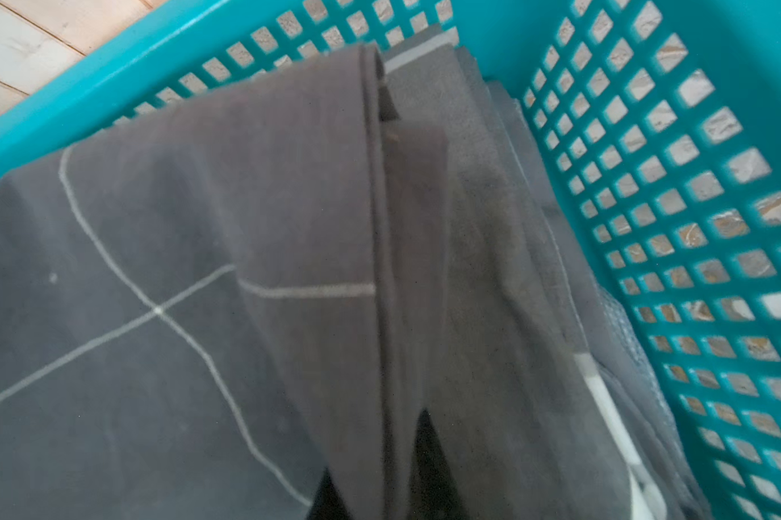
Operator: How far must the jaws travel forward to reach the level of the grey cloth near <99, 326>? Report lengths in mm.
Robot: 14 mm.
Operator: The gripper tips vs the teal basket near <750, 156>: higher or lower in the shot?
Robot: Lower.
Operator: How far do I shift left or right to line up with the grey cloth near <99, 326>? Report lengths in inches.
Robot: Left 3.1 in.
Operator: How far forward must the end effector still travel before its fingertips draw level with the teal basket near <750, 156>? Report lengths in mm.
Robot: 20 mm.
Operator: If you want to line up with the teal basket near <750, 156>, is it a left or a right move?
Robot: Right.
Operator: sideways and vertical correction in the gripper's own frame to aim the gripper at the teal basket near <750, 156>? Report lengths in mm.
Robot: Right 79 mm; up 59 mm.
